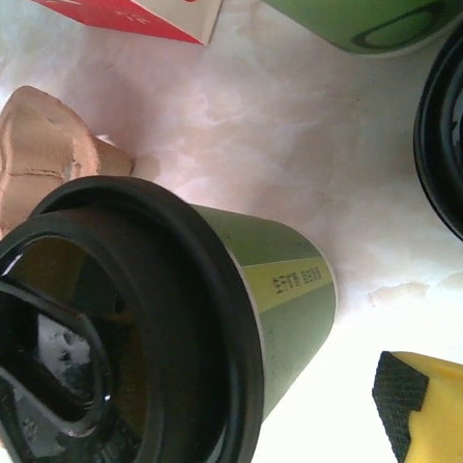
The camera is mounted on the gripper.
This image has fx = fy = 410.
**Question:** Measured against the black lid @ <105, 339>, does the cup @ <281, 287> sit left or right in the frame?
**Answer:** right

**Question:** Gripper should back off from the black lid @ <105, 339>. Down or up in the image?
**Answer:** down

